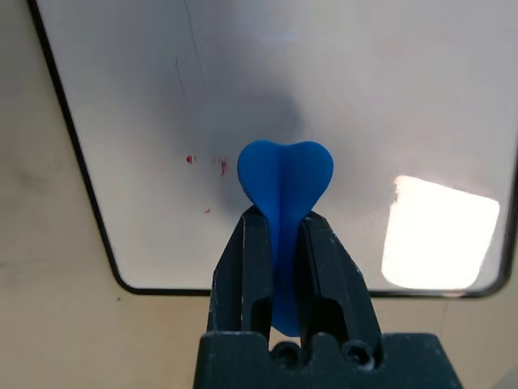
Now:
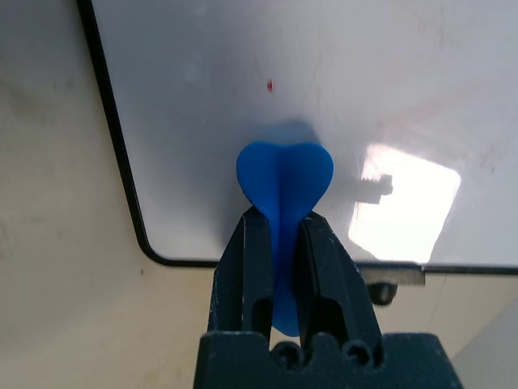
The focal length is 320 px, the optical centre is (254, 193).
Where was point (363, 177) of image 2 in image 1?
hidden
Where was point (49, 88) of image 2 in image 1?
[31, 150]
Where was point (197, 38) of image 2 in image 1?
[133, 108]
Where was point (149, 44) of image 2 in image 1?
[100, 114]
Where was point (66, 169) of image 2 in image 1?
[44, 207]
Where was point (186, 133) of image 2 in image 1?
[132, 176]
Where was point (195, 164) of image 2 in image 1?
[141, 199]
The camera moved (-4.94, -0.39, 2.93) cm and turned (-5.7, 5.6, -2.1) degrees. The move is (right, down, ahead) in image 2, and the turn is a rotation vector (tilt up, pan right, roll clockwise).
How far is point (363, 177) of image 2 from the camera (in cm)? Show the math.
Match in image 1: hidden, so can't triangulate
Depth by eye ≈ 12.2 cm
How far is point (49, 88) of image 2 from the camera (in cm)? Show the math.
Match in image 1: (31, 150)
Lens distortion: small
With the camera's turn undone = (31, 150) rotated by (5.7, -5.6, 2.1) degrees = (-22, 103)
Disparity in x = -22 − 49 = -71 px
Pixels from centre = -22 − 254 = -276 px
Depth = (focal length × move right − pixels from centre × move ahead) ÷ disparity = (320 × (-4.94) − (-276) × 2.93) ÷ (-71) = (-1580.8 − (-808.68)) ÷ (-71) = -772.12 ÷ (-71) = 10.9 cm
